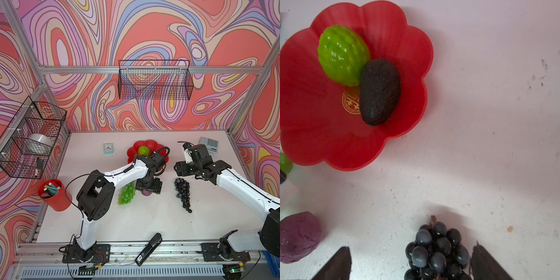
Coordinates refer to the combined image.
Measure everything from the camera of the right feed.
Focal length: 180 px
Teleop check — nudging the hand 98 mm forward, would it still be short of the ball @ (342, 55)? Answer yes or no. Yes
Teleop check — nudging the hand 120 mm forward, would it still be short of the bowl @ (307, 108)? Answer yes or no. Yes
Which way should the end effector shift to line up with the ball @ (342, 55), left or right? Left
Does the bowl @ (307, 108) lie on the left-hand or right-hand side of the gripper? Left
